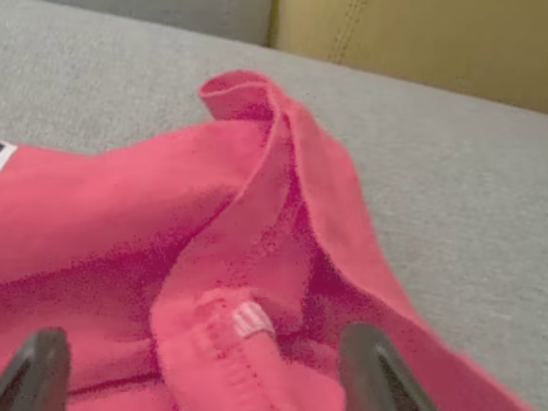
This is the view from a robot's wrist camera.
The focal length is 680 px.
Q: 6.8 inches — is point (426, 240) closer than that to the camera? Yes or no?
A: no
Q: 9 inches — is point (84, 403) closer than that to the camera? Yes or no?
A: yes
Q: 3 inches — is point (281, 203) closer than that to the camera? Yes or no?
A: no
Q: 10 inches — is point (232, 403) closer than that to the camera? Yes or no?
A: yes
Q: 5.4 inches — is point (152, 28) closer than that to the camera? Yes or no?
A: no
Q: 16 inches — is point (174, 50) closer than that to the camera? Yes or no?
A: yes
